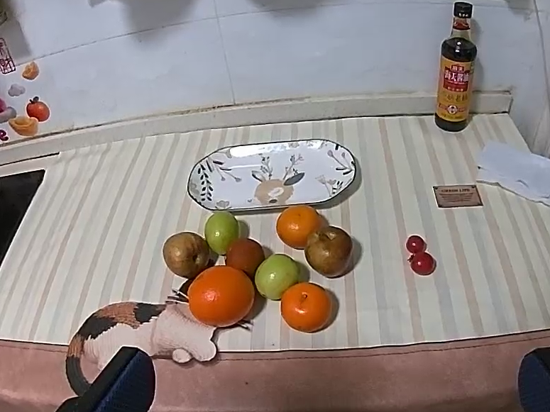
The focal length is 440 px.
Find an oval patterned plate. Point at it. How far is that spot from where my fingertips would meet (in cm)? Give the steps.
Where the fingertips would meet: at (340, 347), depth ≈ 12.9 cm
Oval patterned plate: at (250, 176), depth ≈ 72.9 cm
Forward = object depth - fingertip depth = 72.9 - 12.9 = 60.0 cm
Right of the fingertips ≈ -14.5 cm
Down from the fingertips ≈ -11.9 cm
Total distance = √(forward² + right² + down²) = √(60.0² + (-14.5)² + (-11.9)²) = 62.9 cm
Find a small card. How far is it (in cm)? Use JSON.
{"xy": [451, 196], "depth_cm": 69.0}
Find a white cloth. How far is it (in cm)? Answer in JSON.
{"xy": [534, 176], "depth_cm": 68.6}
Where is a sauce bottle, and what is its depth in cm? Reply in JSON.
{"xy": [459, 52], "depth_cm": 68.2}
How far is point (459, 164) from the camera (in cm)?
73.7
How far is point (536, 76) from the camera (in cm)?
76.6
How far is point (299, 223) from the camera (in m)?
0.607
